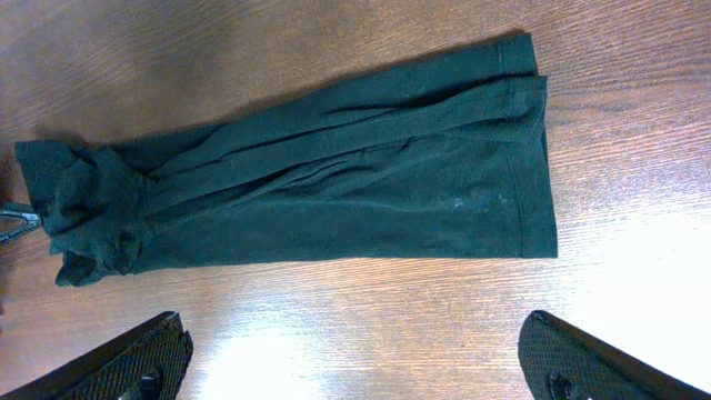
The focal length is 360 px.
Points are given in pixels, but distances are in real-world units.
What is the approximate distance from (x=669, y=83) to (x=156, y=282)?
0.505 meters

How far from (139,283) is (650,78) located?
52.5 centimetres

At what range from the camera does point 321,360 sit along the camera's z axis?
0.352m

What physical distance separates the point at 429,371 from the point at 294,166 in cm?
21.9

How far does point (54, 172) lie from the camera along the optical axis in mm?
407

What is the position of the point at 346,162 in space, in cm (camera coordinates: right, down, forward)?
(-0.5, -3.1, 31.1)

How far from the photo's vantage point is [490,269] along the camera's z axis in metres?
0.288

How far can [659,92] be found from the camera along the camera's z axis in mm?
238

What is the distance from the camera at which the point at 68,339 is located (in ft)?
1.602

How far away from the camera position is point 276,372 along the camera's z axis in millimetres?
373

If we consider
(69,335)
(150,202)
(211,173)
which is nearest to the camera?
(211,173)

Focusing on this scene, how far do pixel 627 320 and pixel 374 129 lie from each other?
235 mm

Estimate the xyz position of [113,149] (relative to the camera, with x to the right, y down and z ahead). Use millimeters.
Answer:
(-271, -56, 407)

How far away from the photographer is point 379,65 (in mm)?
301

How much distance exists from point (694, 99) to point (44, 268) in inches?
27.97

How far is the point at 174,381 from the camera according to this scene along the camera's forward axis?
0.091m

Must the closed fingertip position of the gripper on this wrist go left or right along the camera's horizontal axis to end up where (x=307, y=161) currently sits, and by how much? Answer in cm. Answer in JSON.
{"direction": "left", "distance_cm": 4.0}

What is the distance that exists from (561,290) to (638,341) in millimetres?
60

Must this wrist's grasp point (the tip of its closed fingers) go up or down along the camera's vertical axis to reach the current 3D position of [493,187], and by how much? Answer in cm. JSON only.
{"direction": "up", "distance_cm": 4.4}

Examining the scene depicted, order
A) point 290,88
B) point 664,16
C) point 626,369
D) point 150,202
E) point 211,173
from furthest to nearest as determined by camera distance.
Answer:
1. point 150,202
2. point 211,173
3. point 290,88
4. point 664,16
5. point 626,369

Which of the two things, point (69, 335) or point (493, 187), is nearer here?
point (493, 187)

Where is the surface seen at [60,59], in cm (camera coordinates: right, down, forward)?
(-35.3, -16.9, 43.2)

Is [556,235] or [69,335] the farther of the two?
[69,335]

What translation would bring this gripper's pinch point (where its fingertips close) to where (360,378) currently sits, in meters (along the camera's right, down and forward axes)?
(0.008, 0.135, 0.245)

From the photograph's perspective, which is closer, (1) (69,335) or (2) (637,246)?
(2) (637,246)

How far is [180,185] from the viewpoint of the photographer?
370mm

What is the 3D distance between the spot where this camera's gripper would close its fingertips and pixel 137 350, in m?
0.049
